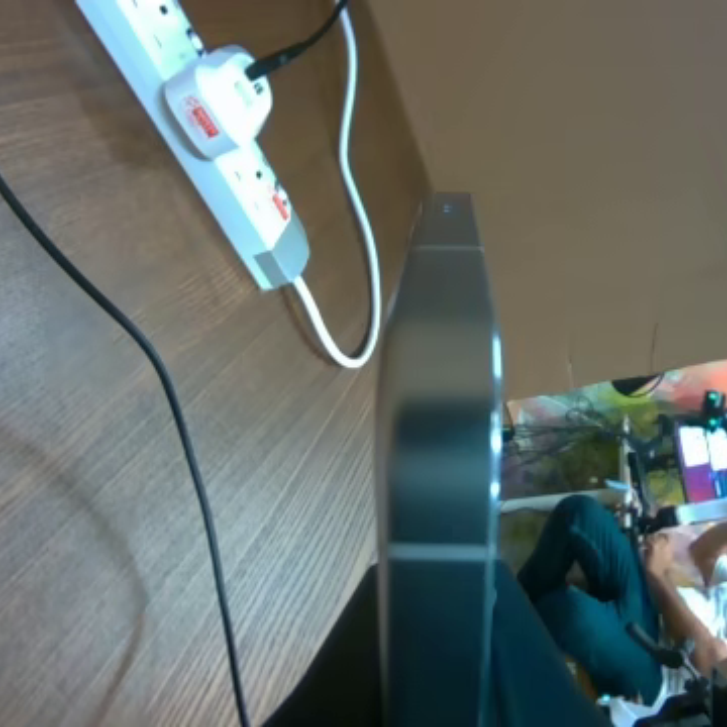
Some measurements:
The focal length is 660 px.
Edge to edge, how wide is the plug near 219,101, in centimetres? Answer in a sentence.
The estimated width of the plug near 219,101 is 5.5 centimetres.

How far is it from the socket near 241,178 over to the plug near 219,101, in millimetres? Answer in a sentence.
The distance from the socket near 241,178 to the plug near 219,101 is 63 millimetres.

